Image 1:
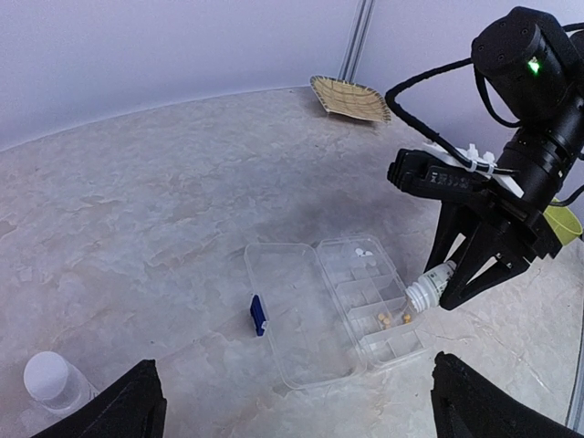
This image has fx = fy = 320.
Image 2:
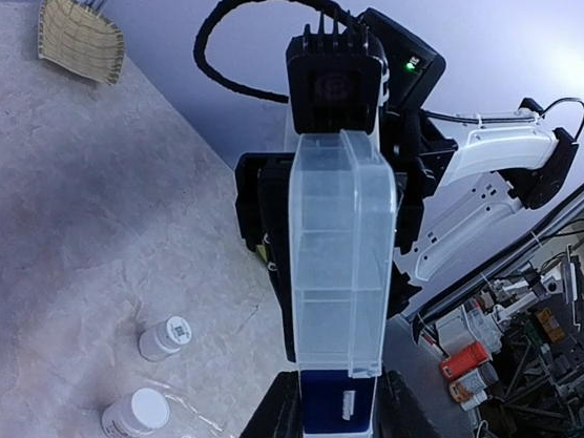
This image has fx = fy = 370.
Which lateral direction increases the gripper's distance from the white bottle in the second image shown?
right

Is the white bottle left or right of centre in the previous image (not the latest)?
right

